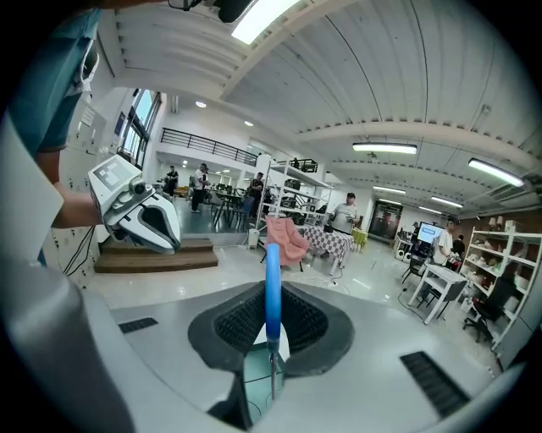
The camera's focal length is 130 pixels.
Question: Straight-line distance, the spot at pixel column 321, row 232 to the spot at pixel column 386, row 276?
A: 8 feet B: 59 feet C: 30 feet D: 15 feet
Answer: A: 8 feet

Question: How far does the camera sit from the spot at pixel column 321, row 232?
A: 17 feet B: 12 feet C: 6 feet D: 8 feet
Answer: D: 8 feet

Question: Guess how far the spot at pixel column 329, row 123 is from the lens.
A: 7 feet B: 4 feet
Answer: A: 7 feet

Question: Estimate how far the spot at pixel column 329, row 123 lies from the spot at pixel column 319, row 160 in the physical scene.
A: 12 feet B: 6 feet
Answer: B: 6 feet

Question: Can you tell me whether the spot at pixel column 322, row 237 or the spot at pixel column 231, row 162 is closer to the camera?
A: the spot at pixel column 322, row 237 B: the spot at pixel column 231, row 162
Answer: A: the spot at pixel column 322, row 237

